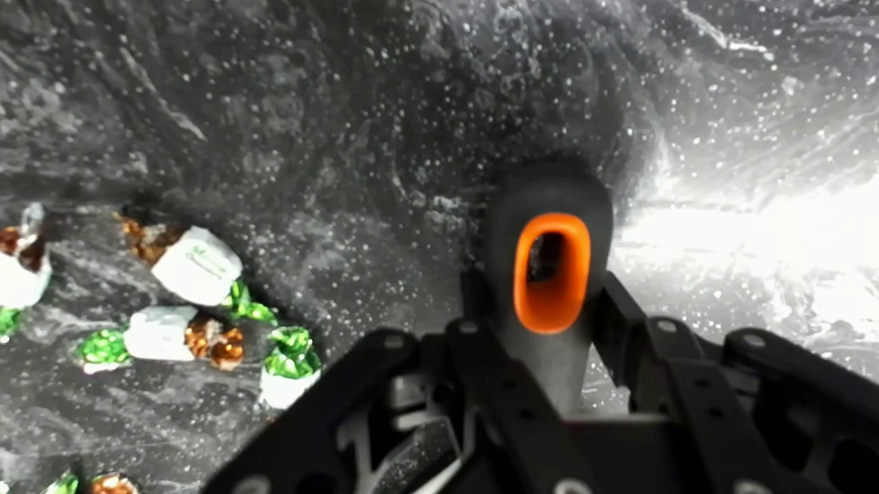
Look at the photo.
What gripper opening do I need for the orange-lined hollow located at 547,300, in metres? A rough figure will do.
0.02 metres
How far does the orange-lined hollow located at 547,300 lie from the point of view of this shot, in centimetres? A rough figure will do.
15 centimetres
